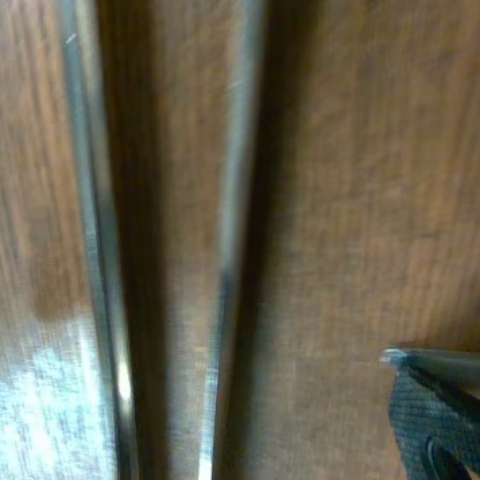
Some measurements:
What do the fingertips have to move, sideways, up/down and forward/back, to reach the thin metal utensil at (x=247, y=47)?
Right 0.5 in; up 2.7 in; forward 0.6 in.
